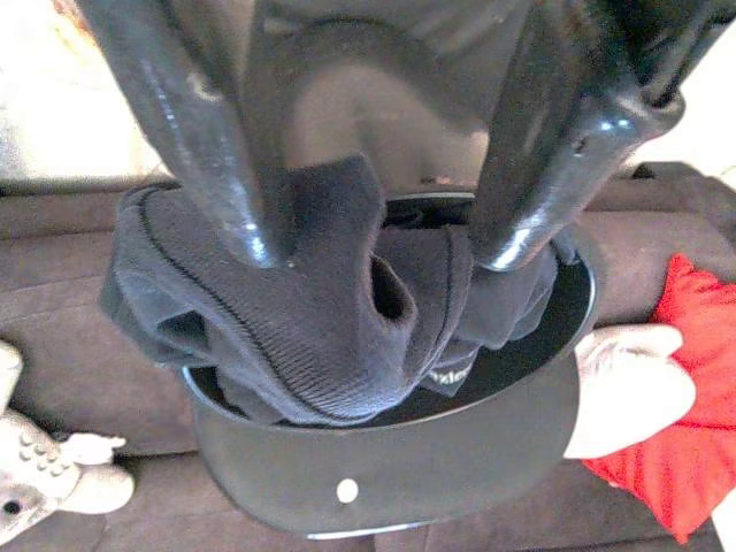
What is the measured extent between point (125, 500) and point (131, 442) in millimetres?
107

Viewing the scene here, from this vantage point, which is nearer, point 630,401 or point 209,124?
point 209,124

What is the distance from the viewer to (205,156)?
0.209 ft

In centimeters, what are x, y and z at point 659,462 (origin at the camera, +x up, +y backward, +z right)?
(-32.1, -76.8, 48.6)

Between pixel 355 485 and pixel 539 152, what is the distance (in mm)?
347

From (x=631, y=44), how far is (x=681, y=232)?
88.0 cm

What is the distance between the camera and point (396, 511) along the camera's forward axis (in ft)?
1.200

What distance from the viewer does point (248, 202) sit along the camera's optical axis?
0.073 metres

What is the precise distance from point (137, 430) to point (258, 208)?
98.4cm

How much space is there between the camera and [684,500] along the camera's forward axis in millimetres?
737

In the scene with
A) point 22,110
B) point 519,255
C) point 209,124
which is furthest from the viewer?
point 22,110

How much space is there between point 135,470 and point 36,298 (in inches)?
14.09

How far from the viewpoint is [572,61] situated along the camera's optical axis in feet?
0.199

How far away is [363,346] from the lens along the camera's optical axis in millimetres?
98

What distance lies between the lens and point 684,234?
2.567 ft

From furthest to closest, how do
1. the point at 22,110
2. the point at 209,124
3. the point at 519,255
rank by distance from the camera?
the point at 22,110 > the point at 519,255 > the point at 209,124

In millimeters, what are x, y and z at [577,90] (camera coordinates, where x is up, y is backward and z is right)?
(23, -60, 27)

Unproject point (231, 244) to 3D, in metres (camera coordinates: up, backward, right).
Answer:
(0.005, -0.088, -0.025)

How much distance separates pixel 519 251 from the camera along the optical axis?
0.304 feet

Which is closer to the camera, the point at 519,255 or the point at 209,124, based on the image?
the point at 209,124

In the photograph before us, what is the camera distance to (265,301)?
100mm

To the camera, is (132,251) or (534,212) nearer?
(534,212)

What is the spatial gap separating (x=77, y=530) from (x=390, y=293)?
0.953 m
